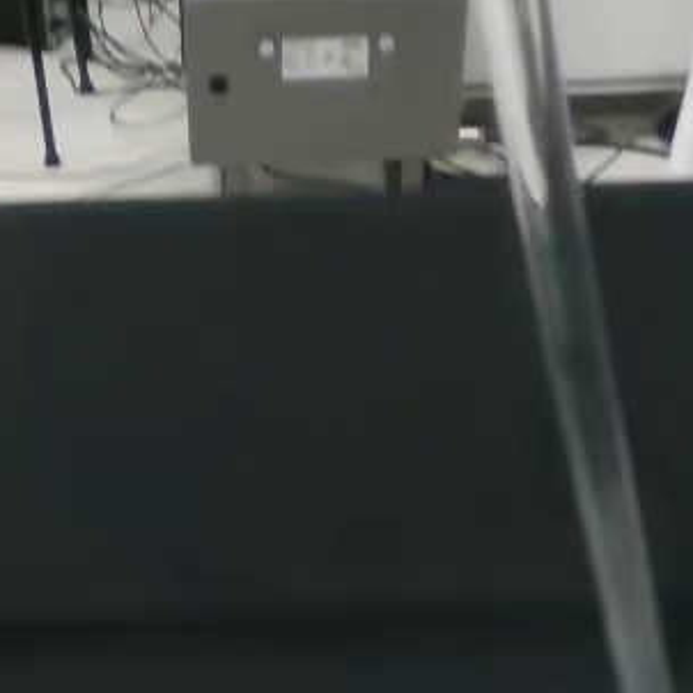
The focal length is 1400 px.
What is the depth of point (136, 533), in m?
0.552
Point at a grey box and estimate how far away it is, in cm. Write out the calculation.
Position in the image: (320, 60)
Opposite edges: (187, 61), (462, 49)
Size in the image = √((462 − 187)² + (61 − 49)²) = 275 px
Real size ≈ 43.3 cm
Depth = focal length × real size / size in the image = 1400 × 43.3 / 275 = 220.4 cm
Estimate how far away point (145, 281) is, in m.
0.719
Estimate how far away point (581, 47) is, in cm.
252.7
